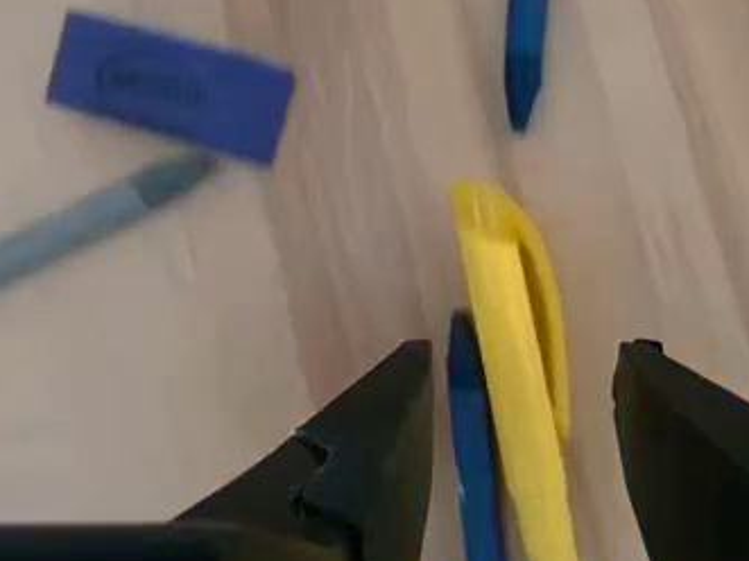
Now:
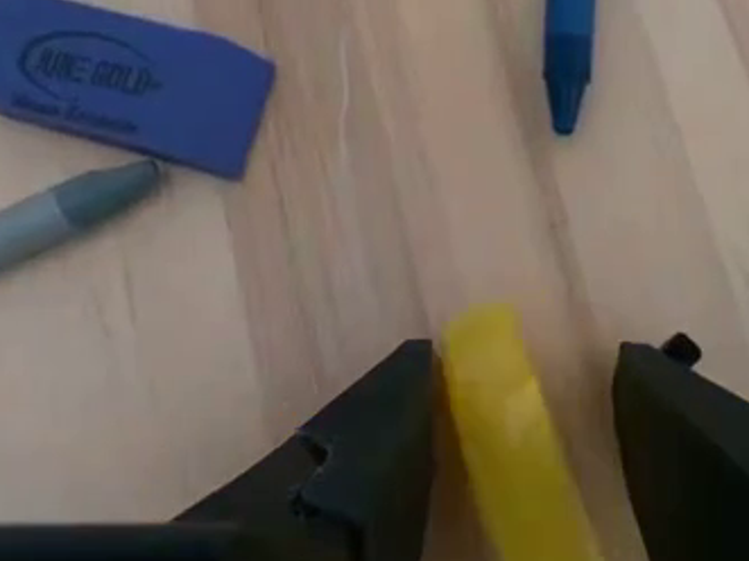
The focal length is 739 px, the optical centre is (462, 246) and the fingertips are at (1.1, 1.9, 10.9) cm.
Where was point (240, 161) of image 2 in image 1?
[270, 152]
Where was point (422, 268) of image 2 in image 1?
[411, 238]
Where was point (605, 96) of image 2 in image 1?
[553, 98]
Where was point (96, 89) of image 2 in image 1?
[157, 99]
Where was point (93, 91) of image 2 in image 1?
[155, 101]
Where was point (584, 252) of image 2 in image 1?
[536, 226]
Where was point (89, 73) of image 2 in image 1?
[151, 86]
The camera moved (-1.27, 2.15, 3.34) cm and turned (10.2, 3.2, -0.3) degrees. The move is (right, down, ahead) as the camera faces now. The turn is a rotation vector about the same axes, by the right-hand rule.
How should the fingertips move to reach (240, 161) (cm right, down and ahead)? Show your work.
Match in image 1: (270, 152)
Lens distortion: small
Without the rotation = (270, 152) rotated by (-10.2, -3.2, 0.3) degrees = (227, 283)
Parallax in y = 283 - 161 = 122 px
Pixels from centre = 283 - 246 = 37 px
Depth = (focal length · move down - pixels from centre · move ahead) / parallax = (739 · 2.15 - 37 · 3.34) / 122 = (1588.85 - 123.58) / 122 = 1465.27 / 122 = 12.0 cm
Right of the camera = (x - centre x) · depth / focal length = (240 - 462) · 12.0 / 739 = -3.6 cm
Down from the camera = (y - centre y) · depth / focal length = (161 - 246) · 12.0 / 739 = -1.4 cm
Offset = (right, down, depth) - fingertips = (-3.6, -1.4, 12.0) - (1.1, 1.9, 10.9) = (-4.7, -3.3, 1.1) cm
If I closed now, would that point be between the fingertips? no
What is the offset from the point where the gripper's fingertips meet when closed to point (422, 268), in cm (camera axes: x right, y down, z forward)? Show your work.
Match in image 1: (411, 238)
Lens distortion: small
Without the rotation = (411, 238) rotated by (-10.2, -3.2, 0.3) degrees = (368, 371)
Parallax in y = 371 - 268 = 103 px
Pixels from centre = 371 - 246 = 125 px
Depth = (focal length · move down - pixels from centre · move ahead) / parallax = (739 · 2.15 - 125 · 3.34) / 103 = (1588.85 - 417.5) / 103 = 1171.35 / 103 = 11.4 cm
Right of the camera = (x - centre x) · depth / focal length = (422 - 462) · 11.4 / 739 = -0.6 cm
Down from the camera = (y - centre y) · depth / focal length = (268 - 246) · 11.4 / 739 = 0.3 cm
Offset = (right, down, depth) - fingertips = (-0.6, 0.3, 11.4) - (1.1, 1.9, 10.9) = (-1.7, -1.6, 0.5) cm
If I closed now, would that point be between the fingertips? maybe
